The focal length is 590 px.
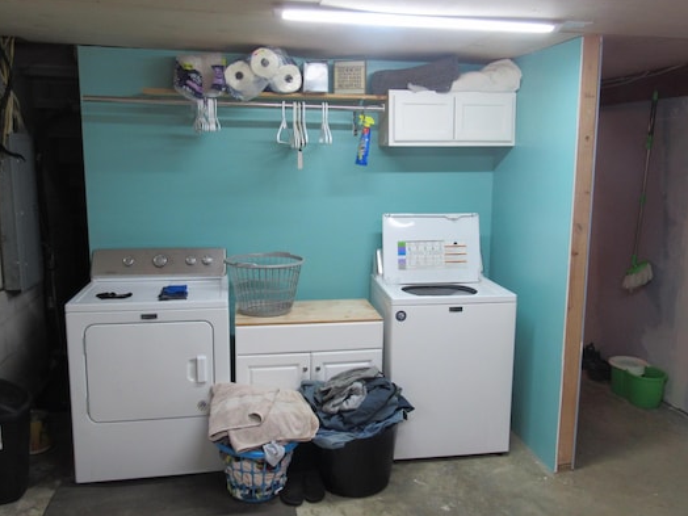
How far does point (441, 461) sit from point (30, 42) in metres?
3.23

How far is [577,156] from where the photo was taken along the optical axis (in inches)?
109

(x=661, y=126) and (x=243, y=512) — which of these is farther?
(x=661, y=126)

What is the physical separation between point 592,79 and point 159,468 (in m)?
2.82

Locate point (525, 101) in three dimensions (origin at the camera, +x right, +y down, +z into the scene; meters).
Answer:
(1.01, -0.87, 3.24)

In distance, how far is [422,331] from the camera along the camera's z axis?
304 centimetres

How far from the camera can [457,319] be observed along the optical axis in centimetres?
304

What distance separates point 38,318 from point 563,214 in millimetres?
3190

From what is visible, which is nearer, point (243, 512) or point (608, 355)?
point (243, 512)

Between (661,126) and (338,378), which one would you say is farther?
(661,126)

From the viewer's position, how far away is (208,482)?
9.73 feet

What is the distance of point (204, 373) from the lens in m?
2.90

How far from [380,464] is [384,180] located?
1638 millimetres

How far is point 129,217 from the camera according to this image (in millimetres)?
3376

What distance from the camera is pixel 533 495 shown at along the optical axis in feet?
9.28

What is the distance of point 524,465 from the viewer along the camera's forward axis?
311 centimetres

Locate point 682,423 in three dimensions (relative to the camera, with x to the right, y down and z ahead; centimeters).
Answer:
(207, 101, 353)

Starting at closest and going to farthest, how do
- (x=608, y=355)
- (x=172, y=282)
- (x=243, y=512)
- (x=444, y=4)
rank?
(x=444, y=4), (x=243, y=512), (x=172, y=282), (x=608, y=355)

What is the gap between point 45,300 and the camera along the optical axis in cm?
386

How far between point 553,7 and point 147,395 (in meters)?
2.48

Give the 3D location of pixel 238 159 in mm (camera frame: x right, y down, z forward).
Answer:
(-603, -564, 3417)

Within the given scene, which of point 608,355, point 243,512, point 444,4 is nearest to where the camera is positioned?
point 444,4

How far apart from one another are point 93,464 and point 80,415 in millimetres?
256
